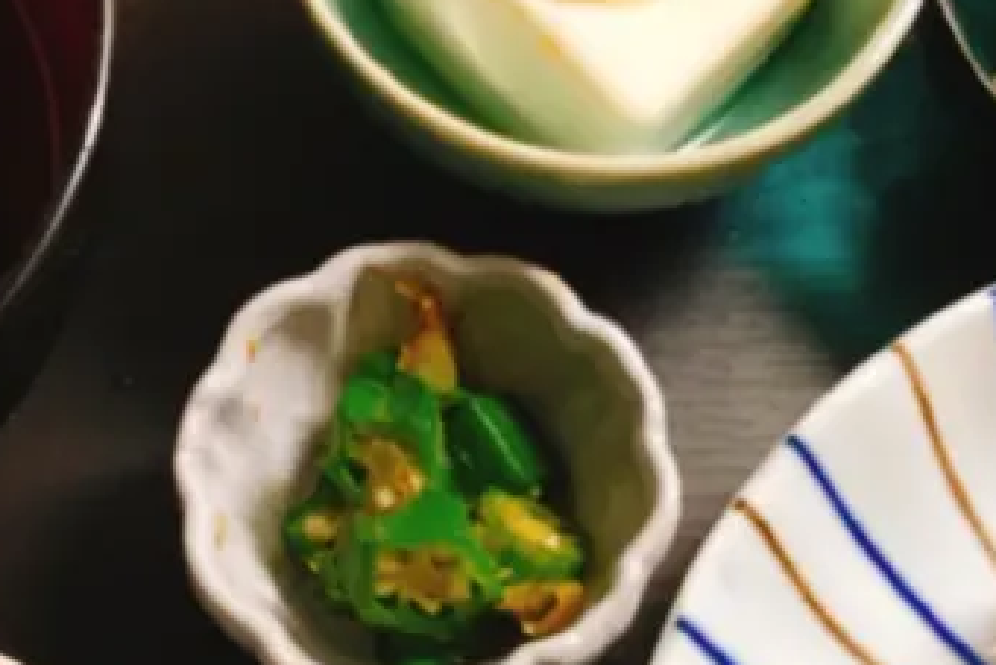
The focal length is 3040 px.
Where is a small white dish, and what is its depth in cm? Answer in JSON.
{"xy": [285, 449], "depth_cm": 37.7}
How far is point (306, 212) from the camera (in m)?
0.40
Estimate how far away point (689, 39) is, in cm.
37.8
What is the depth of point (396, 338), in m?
0.38
